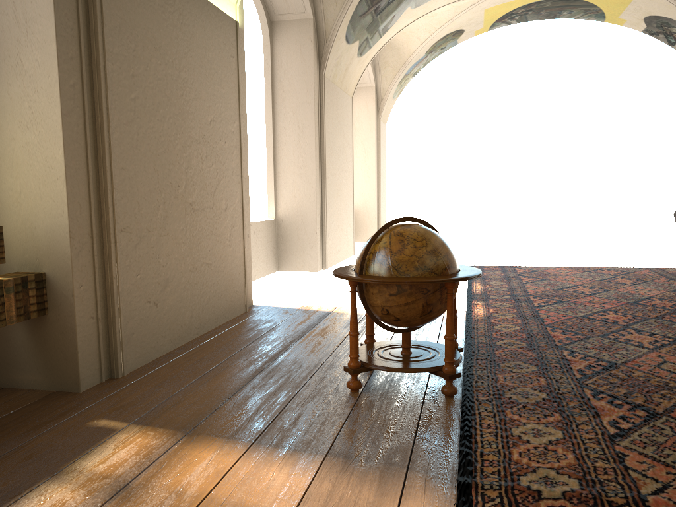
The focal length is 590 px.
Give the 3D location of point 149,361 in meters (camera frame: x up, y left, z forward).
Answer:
(-0.96, 1.89, 5.86)

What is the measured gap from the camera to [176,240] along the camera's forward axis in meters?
6.37

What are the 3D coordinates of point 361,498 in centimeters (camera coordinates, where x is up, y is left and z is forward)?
(-127, -13, 317)

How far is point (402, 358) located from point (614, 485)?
2.09 meters

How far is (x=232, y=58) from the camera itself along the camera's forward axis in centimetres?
779

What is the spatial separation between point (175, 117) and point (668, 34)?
1822 cm

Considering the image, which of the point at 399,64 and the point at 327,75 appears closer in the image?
the point at 327,75

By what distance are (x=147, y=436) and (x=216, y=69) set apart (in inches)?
192

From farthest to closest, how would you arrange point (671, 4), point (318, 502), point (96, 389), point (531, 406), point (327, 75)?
1. point (671, 4)
2. point (327, 75)
3. point (96, 389)
4. point (531, 406)
5. point (318, 502)

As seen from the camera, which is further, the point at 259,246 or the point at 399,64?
the point at 399,64

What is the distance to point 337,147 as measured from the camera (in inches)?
547

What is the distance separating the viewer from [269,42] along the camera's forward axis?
478 inches

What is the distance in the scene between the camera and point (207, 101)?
7.07 m

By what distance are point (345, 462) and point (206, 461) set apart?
0.87m

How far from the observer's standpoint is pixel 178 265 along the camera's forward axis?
6418 mm

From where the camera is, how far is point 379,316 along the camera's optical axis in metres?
4.93

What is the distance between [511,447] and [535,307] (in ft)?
15.8

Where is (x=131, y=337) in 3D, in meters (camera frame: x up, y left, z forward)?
(-0.68, 1.96, 5.55)

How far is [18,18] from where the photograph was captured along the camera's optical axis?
468 centimetres

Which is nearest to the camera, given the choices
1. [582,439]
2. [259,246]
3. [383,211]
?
[582,439]

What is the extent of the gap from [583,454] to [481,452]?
0.63 m

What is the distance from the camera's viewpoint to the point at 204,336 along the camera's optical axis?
22.7 feet

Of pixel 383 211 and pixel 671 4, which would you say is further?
pixel 383 211
